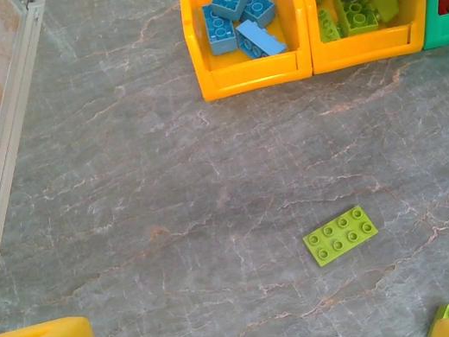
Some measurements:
Input: With x increasing rightward, is the step dx from the flat lime green studded plate near (340, 234) to the image centre positive?
Output: no
Input: After a horizontal flip of this frame, like a selfie preview, where would the flat lime green studded plate near (340, 234) appear: left or right?
Output: left
